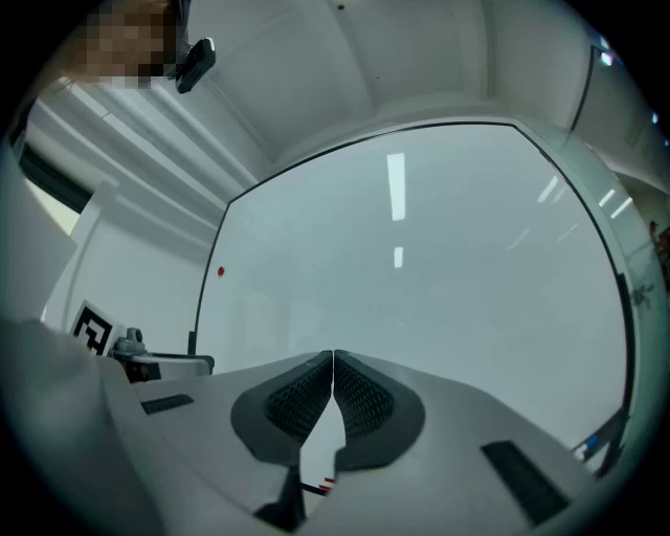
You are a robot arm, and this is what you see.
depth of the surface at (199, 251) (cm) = 95.9
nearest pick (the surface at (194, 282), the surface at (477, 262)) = surface at (477, 262)
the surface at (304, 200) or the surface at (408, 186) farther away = surface at (304, 200)
